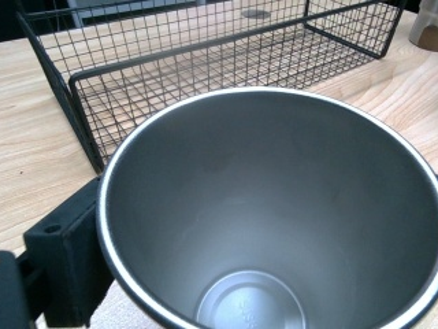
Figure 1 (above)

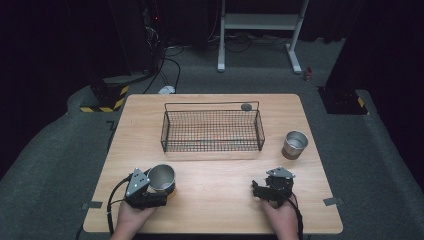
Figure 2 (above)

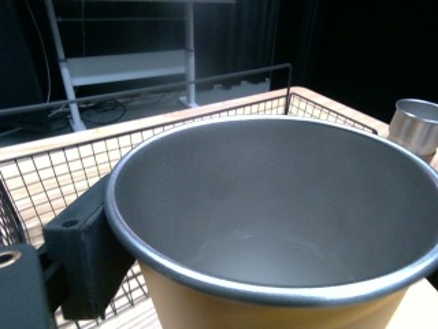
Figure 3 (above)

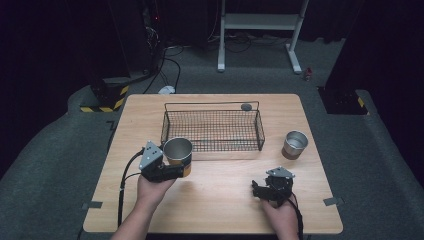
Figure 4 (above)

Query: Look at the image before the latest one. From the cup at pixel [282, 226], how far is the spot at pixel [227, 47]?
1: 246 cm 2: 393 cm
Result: 1
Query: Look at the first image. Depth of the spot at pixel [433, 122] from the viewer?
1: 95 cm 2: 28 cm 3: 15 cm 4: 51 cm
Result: 2
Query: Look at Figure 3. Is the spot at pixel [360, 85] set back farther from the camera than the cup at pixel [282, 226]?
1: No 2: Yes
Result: 2
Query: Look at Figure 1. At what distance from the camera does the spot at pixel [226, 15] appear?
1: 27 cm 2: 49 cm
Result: 2
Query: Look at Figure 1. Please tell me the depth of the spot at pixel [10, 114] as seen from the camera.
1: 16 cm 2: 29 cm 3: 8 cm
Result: 2
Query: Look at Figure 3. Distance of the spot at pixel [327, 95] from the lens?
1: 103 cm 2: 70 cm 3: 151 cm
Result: 3
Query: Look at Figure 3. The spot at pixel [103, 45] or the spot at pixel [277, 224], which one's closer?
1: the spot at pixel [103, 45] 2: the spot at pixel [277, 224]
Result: 2
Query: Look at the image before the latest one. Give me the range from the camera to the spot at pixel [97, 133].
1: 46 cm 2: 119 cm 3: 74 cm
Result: 1
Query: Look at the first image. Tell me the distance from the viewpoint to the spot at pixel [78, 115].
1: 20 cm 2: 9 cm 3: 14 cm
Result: 1
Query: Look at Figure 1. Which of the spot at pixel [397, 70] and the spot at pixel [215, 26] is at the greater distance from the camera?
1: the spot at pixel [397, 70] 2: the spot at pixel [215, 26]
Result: 2
